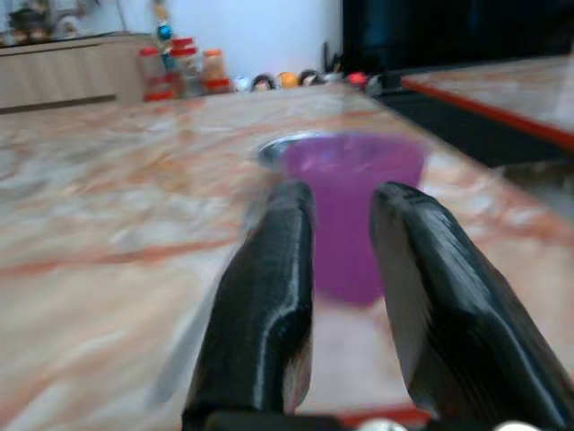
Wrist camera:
I'd like the distance from the camera to the spot at 179,237.
[a] 282 mm [b] 149 mm
Answer: a
I'd like the distance from the camera to the spot at 554,72.
[a] 768 mm [b] 1410 mm
Answer: a
I'd like the distance from the camera to the spot at 198,232.
[a] 286 mm [b] 406 mm
Answer: a
I'd like the distance from the camera to the spot at 356,305.
[a] 186 mm [b] 118 mm
Answer: a
I'd like the distance from the camera to the spot at 73,377.
[a] 89 mm [b] 170 mm
Answer: b
I'd like the distance from the camera to the spot at 122,382.
[a] 51 mm [b] 165 mm [c] 28 mm [d] 92 mm
Answer: b
What's the distance to the spot at 114,115 from the camera position?
[a] 383 mm [b] 810 mm [c] 181 mm
Answer: b
From the spot at 73,377, how far is the spot at 356,305?
[a] 90 mm [b] 142 mm
Answer: b
